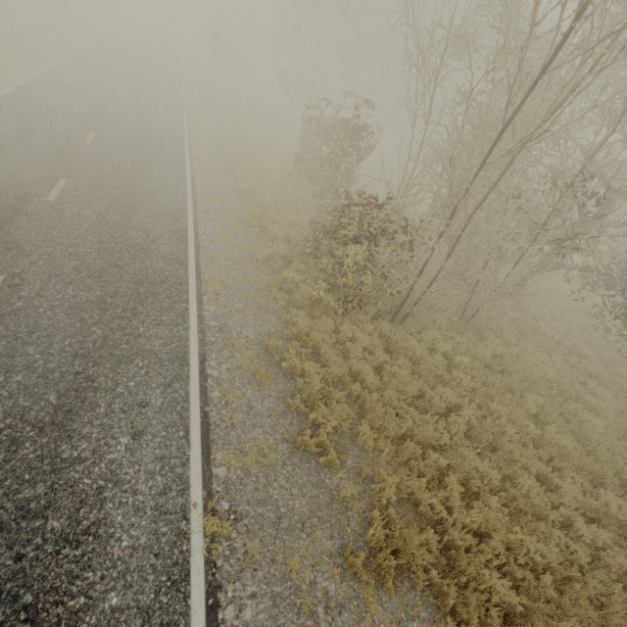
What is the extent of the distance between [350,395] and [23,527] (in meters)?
5.71

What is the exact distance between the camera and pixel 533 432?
7.97 metres

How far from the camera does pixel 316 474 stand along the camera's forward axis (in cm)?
568

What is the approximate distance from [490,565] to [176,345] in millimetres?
7123

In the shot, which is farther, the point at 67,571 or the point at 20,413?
the point at 20,413

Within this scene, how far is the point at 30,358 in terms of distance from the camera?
17.3ft

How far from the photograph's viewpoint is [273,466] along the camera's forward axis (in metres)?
5.54

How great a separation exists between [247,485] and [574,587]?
6209mm

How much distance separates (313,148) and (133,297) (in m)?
13.0

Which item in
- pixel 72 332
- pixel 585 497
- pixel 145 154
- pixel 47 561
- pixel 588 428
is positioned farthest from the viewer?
pixel 145 154

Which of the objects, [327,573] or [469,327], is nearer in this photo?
[327,573]

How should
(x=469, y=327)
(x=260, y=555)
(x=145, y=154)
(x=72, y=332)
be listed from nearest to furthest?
(x=260, y=555)
(x=72, y=332)
(x=469, y=327)
(x=145, y=154)

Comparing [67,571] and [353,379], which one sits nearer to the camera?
[67,571]

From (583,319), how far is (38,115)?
26054 mm

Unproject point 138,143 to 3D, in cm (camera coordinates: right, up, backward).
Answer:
(-768, 746, -1377)

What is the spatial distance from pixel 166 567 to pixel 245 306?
222 inches

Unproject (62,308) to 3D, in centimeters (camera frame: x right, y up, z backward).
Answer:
(-498, 11, -621)

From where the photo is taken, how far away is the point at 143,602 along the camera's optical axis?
3672 mm

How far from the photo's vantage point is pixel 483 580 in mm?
5020

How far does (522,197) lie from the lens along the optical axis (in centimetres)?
909

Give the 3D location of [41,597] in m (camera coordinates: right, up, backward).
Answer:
(-2.97, -3.10, -3.42)

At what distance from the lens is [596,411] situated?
33.7 ft

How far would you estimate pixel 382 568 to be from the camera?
4.88m
